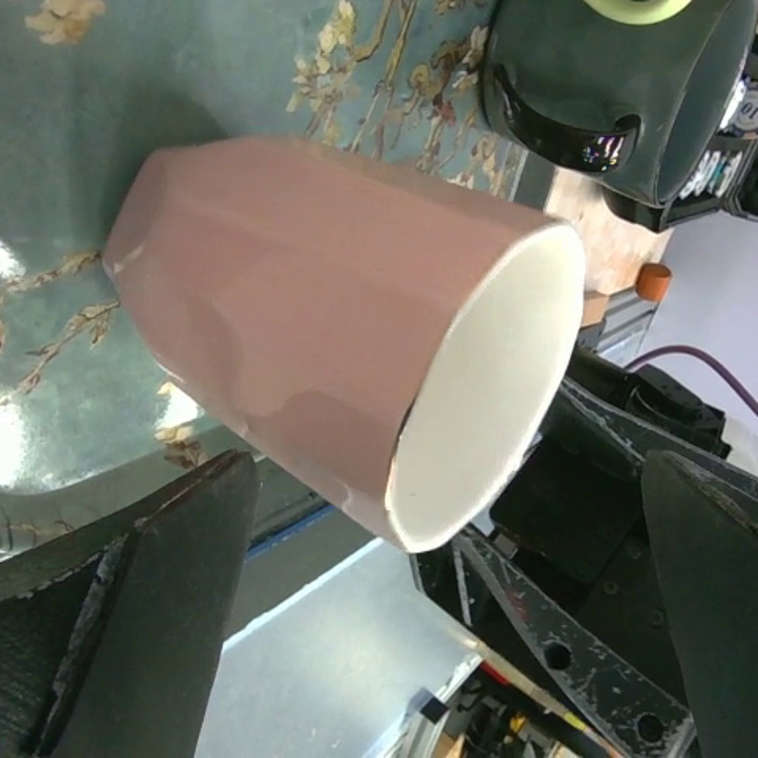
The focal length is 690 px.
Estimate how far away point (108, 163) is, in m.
0.177
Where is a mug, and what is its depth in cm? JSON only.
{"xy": [354, 296], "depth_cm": 13.5}
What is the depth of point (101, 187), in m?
0.178
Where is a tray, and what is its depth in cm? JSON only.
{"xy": [24, 98], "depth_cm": 15.3}
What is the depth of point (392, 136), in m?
0.264
